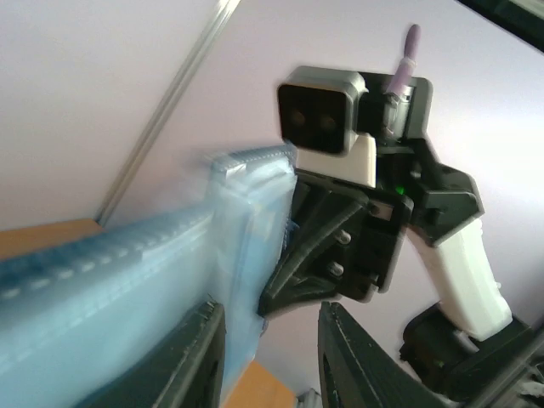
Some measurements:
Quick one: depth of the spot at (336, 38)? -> It's roughly 0.756 metres from the lens.
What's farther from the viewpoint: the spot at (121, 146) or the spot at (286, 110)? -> The spot at (121, 146) is more distant.
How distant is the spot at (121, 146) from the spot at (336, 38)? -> Estimated: 0.576 metres.
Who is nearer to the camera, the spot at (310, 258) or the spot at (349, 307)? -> The spot at (310, 258), by the look of it.
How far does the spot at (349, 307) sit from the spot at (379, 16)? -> Estimated: 0.668 metres.
